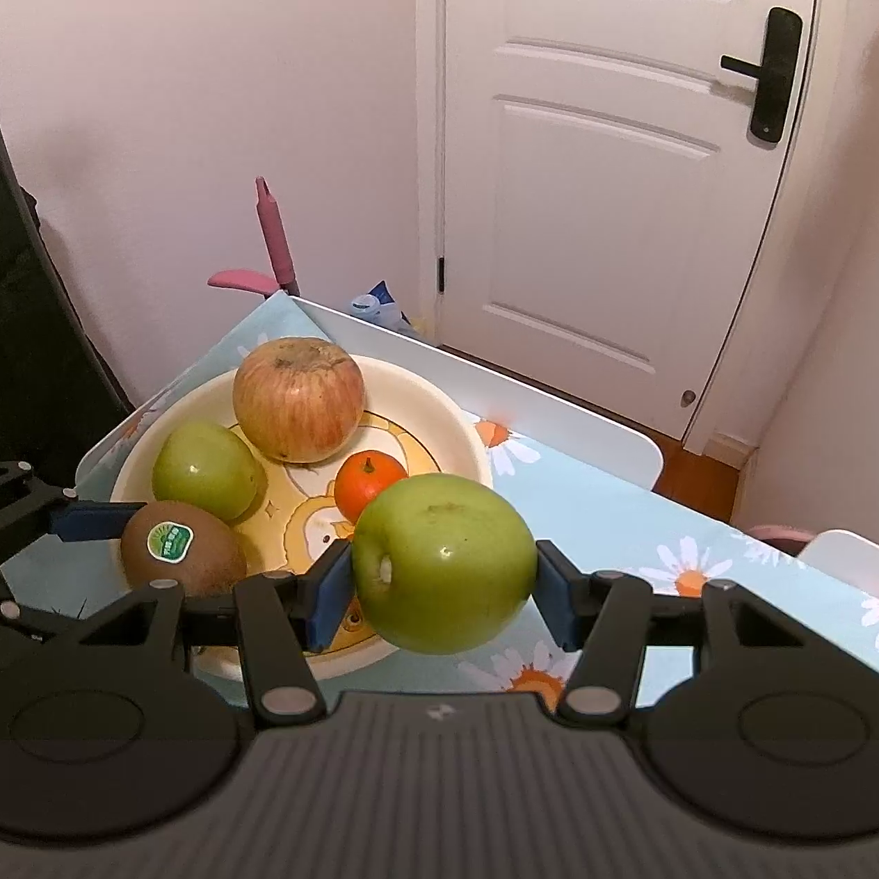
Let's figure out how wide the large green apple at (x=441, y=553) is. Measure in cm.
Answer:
Roughly 4.6 cm
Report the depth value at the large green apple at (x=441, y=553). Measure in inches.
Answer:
Roughly 4.5 in
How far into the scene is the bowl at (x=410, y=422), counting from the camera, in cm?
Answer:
Roughly 30.6 cm
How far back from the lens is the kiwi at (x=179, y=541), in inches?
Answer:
Roughly 7.7 in
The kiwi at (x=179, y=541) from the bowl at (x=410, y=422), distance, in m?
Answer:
Roughly 0.153 m
